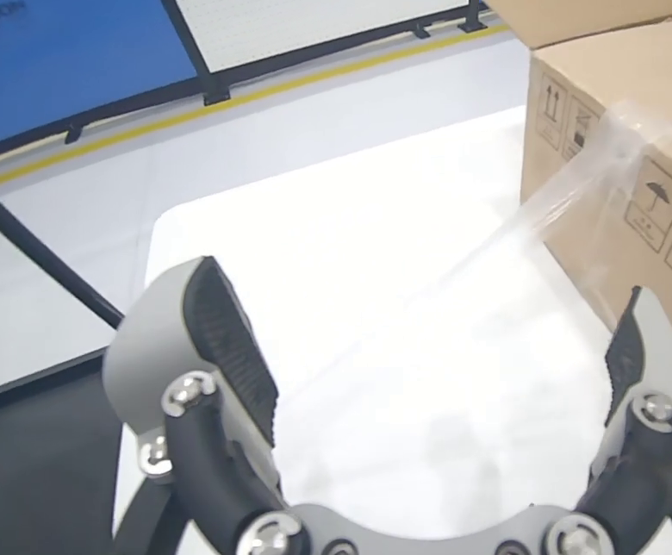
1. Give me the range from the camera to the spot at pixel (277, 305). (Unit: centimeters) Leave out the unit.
40.3
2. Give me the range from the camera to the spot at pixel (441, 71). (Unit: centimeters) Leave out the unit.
202.7
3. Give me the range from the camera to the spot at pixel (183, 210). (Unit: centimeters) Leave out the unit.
53.5
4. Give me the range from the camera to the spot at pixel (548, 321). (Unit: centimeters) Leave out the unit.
31.2
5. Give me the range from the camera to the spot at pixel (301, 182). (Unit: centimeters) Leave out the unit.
51.2
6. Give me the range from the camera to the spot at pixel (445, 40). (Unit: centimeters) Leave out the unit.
223.4
